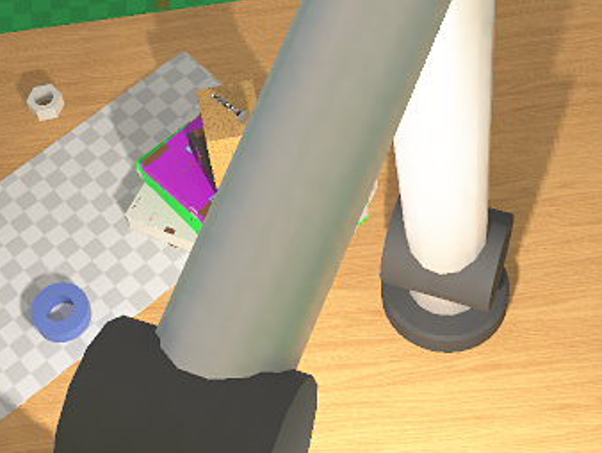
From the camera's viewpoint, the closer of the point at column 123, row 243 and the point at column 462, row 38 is the point at column 462, row 38.
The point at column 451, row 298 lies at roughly 1.21 m from the camera.
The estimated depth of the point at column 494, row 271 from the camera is 1.17 m.
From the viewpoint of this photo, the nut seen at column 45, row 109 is 1.45 m away.
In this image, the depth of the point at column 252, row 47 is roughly 1.51 m.
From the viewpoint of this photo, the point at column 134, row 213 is 1.36 m away.
